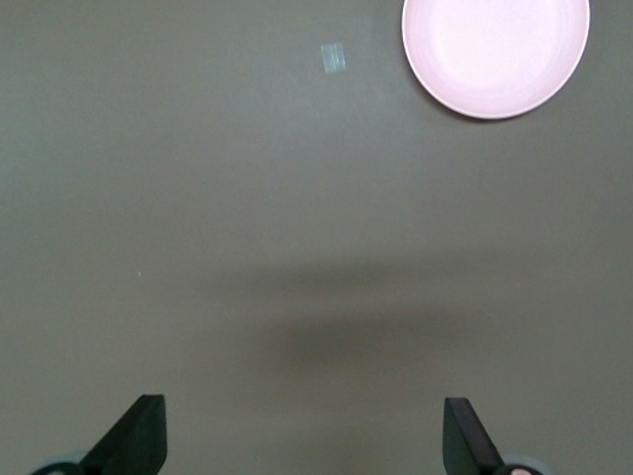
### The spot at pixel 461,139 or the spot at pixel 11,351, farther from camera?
The spot at pixel 11,351

